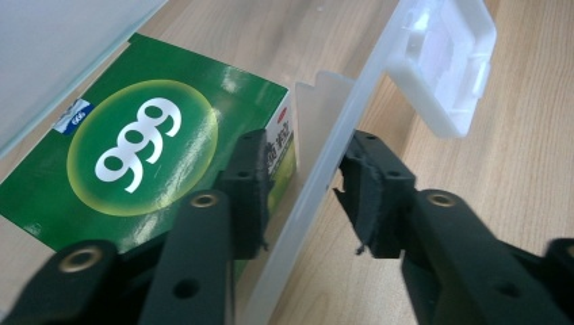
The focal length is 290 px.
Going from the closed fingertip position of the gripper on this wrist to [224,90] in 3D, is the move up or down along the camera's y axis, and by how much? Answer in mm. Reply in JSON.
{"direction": "up", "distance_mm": 29}

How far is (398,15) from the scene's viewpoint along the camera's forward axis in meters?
0.101

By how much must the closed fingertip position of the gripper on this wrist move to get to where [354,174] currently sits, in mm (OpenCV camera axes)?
(9, 1, -30)

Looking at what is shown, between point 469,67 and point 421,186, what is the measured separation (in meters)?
0.069

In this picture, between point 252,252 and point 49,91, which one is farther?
point 49,91

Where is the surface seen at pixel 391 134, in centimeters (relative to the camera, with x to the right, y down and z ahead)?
(6.7, -1.8, 18.9)

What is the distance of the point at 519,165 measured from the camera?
175 millimetres

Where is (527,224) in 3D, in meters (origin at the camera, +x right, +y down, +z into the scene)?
(0.132, 0.034, 0.161)

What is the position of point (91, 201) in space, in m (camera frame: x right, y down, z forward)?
(-0.064, 0.013, 0.096)

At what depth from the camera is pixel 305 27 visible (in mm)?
233

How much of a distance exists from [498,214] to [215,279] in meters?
0.176

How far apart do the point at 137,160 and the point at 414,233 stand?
3.50 inches

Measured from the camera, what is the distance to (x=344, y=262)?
157 mm

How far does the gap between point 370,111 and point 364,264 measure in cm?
9.9

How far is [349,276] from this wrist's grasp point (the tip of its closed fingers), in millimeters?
76

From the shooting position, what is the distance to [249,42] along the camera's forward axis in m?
0.229

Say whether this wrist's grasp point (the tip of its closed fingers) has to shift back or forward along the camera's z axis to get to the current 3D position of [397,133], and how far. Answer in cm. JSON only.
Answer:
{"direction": "forward", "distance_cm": 7.8}

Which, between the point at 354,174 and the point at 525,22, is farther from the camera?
the point at 525,22

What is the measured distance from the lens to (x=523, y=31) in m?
0.217

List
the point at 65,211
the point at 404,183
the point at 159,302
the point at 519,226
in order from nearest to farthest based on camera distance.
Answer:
1. the point at 159,302
2. the point at 404,183
3. the point at 65,211
4. the point at 519,226

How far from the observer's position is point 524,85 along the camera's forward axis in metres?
0.198

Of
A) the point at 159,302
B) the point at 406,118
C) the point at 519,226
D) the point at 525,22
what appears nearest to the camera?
the point at 159,302

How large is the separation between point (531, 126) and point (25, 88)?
0.353 metres

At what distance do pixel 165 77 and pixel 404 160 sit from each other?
5.54 inches

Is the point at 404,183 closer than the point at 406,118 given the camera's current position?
Yes

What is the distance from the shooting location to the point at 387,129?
0.191m

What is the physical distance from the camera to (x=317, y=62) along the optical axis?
0.712 feet
